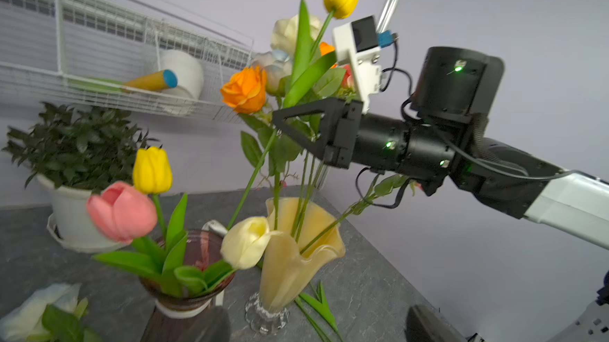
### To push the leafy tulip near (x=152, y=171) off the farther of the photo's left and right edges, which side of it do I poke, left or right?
Left.

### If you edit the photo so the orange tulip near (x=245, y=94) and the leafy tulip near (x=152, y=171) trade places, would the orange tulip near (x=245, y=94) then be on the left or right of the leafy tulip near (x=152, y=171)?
Left.

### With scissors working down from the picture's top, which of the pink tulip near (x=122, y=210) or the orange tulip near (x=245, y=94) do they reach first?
The orange tulip.

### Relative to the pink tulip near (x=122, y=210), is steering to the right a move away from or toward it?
Away from.

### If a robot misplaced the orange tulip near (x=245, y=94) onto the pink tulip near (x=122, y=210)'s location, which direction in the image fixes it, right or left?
Right.

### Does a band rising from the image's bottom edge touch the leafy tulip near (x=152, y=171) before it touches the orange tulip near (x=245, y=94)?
Yes.

